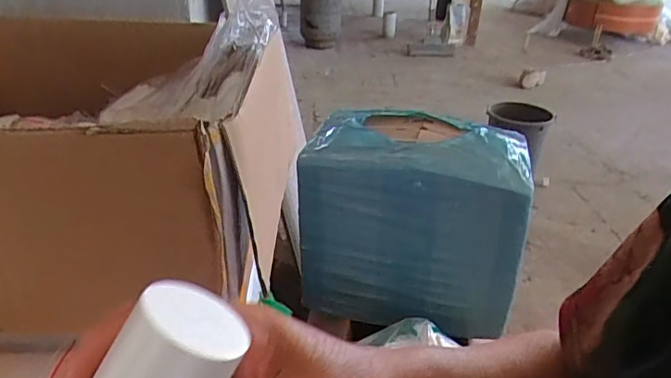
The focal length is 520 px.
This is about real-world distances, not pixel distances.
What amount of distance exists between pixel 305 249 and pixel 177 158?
680 mm

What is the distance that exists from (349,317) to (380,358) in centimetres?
85.3

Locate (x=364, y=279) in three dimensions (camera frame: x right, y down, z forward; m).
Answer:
(0.058, 0.180, 1.033)

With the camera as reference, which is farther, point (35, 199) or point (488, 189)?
point (488, 189)

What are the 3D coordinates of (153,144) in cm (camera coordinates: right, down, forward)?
(-12.5, -3.0, 35.6)

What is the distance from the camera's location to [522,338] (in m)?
0.352

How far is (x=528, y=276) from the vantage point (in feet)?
5.614

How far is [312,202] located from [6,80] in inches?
20.68

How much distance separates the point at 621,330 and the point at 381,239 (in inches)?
28.42

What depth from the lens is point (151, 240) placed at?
42.4 cm

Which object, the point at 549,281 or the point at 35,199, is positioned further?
the point at 549,281

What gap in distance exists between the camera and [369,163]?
916 millimetres

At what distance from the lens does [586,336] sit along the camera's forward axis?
29.3 centimetres

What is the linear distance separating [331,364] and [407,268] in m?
0.800

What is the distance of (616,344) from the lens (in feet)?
0.863

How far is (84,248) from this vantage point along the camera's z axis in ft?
1.390

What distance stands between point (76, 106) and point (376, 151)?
19.98 inches

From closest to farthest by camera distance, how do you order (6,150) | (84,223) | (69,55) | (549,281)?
(6,150)
(84,223)
(69,55)
(549,281)

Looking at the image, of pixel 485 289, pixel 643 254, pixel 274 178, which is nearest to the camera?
pixel 643 254

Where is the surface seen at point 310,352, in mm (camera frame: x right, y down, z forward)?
(-11, 68, 215)

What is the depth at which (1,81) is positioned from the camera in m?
0.786

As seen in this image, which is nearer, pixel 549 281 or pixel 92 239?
pixel 92 239

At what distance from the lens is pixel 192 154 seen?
0.365 metres
